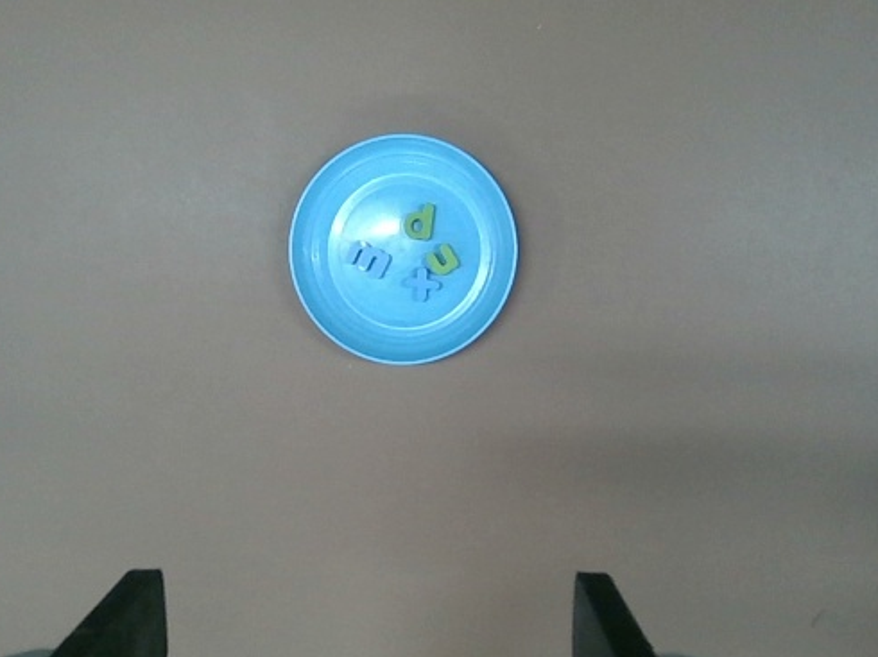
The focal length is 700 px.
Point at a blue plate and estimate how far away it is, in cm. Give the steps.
Location: (404, 238)
Edges: (403, 135), (403, 364)
Span in the image = 364 - 135 = 229 px
True span ≈ 19.9 cm
Depth = focal length × true span / span in the image = 700 × 19.9 / 229 = 60.8 cm
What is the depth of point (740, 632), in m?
0.652
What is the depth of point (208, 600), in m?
0.678
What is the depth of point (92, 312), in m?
0.649
